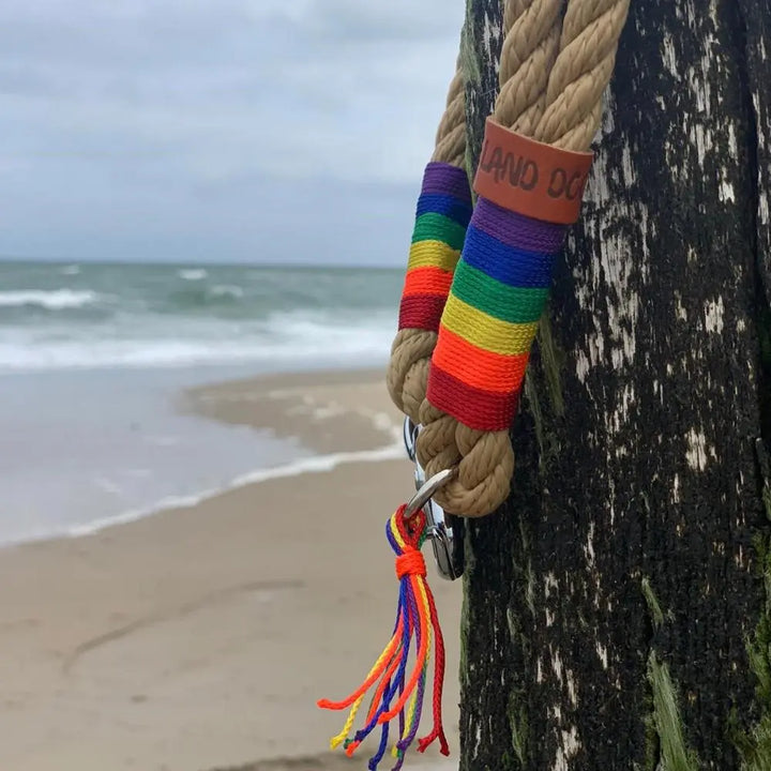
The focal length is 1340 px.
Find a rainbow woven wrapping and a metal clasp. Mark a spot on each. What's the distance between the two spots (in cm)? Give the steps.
Rainbow woven wrapping: at (492, 317), depth ≈ 35.9 cm
Metal clasp: at (434, 512), depth ≈ 40.3 cm
Difference across the image ≈ 5.8 cm
Depth difference = 40.3 - 35.9 = 4.4 cm
Distance = √(difference across the image² + depth difference²) = √(5.8² + 4.4²) = 7.3 cm
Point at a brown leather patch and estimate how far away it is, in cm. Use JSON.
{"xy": [531, 176], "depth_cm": 34.6}
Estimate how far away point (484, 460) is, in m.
0.367
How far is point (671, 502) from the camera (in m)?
0.359
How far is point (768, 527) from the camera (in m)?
0.350
